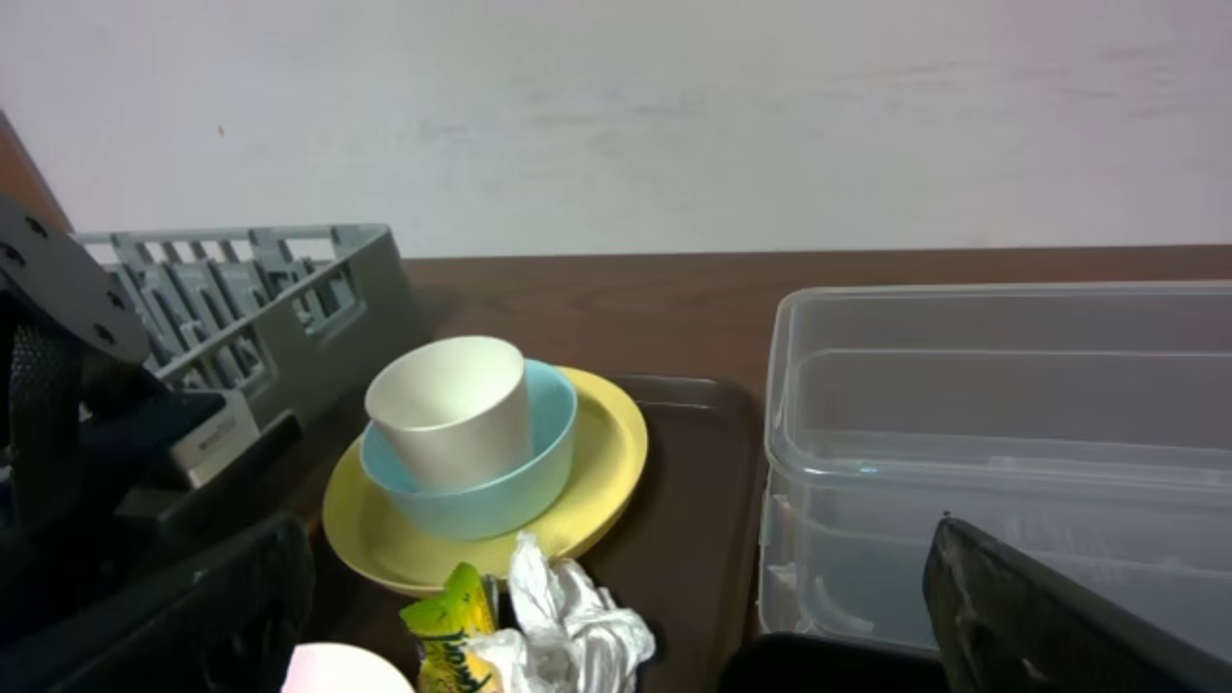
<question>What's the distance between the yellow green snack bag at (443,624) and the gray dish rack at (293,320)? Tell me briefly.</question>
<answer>The distance is about 24.6 centimeters.</answer>
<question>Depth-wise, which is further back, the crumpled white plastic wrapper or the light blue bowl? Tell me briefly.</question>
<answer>I think the light blue bowl.</answer>
